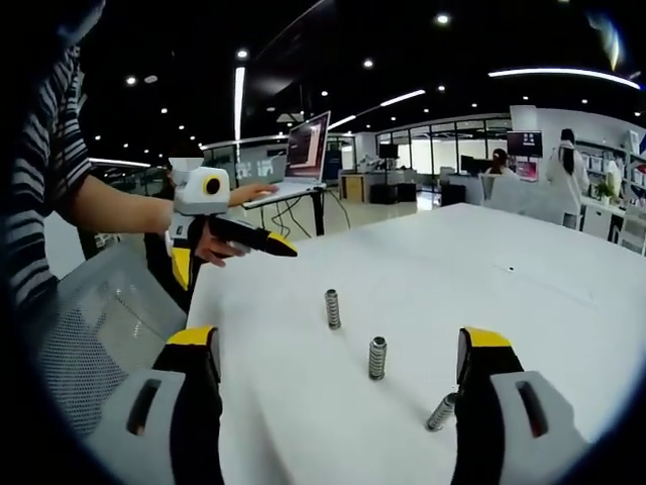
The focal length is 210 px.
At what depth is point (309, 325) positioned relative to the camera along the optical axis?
28.0 centimetres

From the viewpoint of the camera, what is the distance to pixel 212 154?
4758 millimetres

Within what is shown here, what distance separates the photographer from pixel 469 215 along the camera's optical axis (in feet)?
2.513

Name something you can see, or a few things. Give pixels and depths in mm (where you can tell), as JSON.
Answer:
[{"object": "mesh office chair", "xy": [81, 332]}, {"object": "laptop", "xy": [302, 152], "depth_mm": 754}, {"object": "wall screen", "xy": [525, 142]}]

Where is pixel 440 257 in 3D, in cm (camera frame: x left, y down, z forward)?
(-24.8, 3.9, 44.2)

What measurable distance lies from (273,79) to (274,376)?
414.1 cm

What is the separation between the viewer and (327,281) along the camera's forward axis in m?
0.401

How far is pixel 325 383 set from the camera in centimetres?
18.5

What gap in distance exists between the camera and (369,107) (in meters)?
4.541

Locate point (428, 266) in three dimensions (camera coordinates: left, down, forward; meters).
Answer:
(-0.200, 0.054, 0.408)

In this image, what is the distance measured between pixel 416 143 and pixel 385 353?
242.94 inches

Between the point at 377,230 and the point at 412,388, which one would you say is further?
the point at 377,230

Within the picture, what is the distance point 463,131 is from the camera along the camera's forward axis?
4.055 m

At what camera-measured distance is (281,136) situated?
17.033 ft

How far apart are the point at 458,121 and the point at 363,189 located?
10.143ft

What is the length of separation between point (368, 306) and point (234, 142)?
19.493 feet

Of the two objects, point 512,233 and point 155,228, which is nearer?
point 155,228

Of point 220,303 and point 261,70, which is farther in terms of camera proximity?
point 261,70
